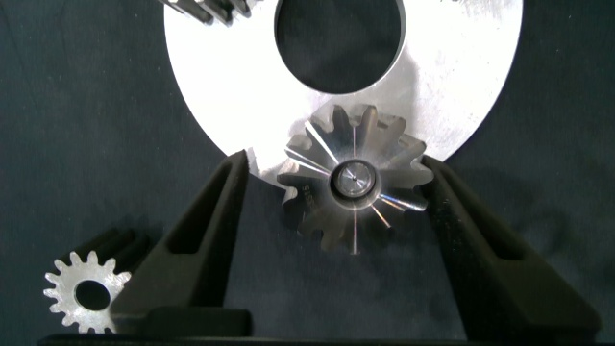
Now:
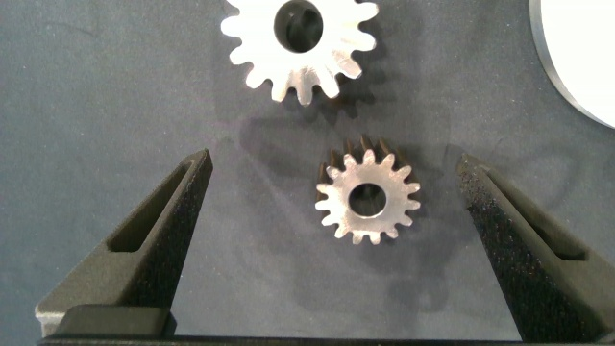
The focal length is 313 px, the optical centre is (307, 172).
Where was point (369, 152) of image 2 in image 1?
[74, 257]
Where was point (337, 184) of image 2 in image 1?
[61, 290]
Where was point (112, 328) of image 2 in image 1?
on the gripper
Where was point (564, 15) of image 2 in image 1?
[219, 102]
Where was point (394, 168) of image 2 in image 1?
[118, 263]
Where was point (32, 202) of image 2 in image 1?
out of view
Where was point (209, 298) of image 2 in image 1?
out of view
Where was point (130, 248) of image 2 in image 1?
on the gripper
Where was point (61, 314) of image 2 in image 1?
on the gripper
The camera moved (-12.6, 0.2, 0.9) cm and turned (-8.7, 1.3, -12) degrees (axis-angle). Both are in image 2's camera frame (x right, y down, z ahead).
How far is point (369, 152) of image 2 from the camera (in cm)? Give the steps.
Same point in image 1: (74, 257)
Lens distortion: small
Without the rotation = (74, 257) rotated by (8.7, -1.3, 12) degrees = (59, 159)
Parallax in x = 59 - 369 = -310 px
Pixels from centre = 59 - 307 = -248 px
Depth = (focal length × move right - pixels from centre × move ahead) / parallax = (313 × (-12.6) - (-248) × 0.9) / (-310) = (-3943.8 - (-223.2)) / (-310) = -3720.6 / (-310) = 12.0 cm
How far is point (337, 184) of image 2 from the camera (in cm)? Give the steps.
Same point in image 1: (61, 290)
Lens distortion: small
Without the rotation = (61, 290) rotated by (8.7, -1.3, 12) degrees = (43, 188)
Parallax in x = 43 - 337 = -294 px
Pixels from centre = 43 - 307 = -264 px
Depth = (focal length × move right - pixels from centre × move ahead) / parallax = (313 × (-12.6) - (-264) × 0.9) / (-294) = (-3943.8 - (-237.6)) / (-294) = -3706.2 / (-294) = 12.6 cm
